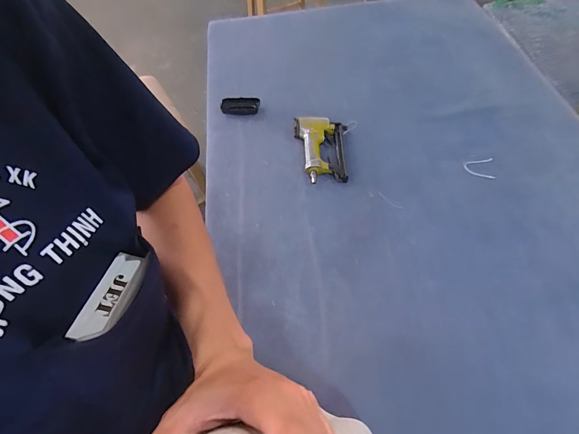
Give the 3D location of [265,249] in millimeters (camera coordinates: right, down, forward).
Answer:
(-51, 68, 668)

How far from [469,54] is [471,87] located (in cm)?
15.4

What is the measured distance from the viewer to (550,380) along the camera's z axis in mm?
527

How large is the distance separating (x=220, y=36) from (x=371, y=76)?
70.2 cm

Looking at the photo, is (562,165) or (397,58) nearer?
(562,165)

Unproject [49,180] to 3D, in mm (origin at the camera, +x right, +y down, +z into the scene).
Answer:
(-128, -19, 173)

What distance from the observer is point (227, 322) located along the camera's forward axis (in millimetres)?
294

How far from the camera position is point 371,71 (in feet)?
3.32

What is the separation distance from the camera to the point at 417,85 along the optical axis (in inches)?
38.10

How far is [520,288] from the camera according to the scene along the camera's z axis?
61.8 cm

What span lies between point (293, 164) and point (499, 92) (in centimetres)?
70.7

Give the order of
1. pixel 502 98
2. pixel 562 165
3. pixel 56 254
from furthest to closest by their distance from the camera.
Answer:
pixel 502 98, pixel 562 165, pixel 56 254

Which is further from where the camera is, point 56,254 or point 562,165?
point 562,165

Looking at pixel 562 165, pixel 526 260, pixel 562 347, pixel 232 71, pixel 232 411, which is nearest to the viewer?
pixel 232 411

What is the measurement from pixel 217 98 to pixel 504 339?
51.63 inches

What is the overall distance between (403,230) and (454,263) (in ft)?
0.40

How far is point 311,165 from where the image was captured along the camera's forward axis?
76.2cm

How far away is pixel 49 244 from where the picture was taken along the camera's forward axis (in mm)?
166

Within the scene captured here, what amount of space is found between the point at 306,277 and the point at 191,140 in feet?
1.25

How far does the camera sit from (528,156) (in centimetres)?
81.1

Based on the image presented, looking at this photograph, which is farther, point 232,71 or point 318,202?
point 232,71

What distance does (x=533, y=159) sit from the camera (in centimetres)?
80.5

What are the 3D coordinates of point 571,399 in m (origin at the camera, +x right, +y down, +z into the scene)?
(0.460, 0.298, 0.508)
